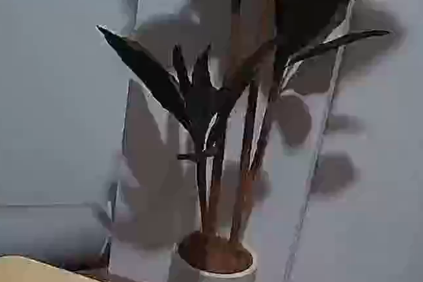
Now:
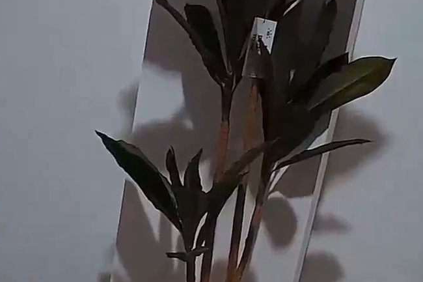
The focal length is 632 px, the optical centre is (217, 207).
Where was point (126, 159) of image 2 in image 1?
[131, 56]
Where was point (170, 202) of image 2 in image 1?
[179, 102]
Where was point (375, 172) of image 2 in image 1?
[392, 67]
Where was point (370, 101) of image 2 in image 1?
out of view
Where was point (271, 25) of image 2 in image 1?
out of view
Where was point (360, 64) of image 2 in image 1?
out of view
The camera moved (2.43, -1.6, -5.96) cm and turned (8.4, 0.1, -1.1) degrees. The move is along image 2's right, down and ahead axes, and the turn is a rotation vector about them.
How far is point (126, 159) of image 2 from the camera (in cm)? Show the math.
Match in image 1: (131, 56)
Lens distortion: small
Without the rotation = (131, 56) rotated by (-8.4, -0.1, 1.1) degrees = (134, 150)
Disparity in y = 150 - 159 = -9 px, too small to triangulate
Depth ~ 137.9 cm
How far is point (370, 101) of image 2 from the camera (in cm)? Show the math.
Match in image 1: out of view, so can't triangulate
Depth ~ 166.2 cm
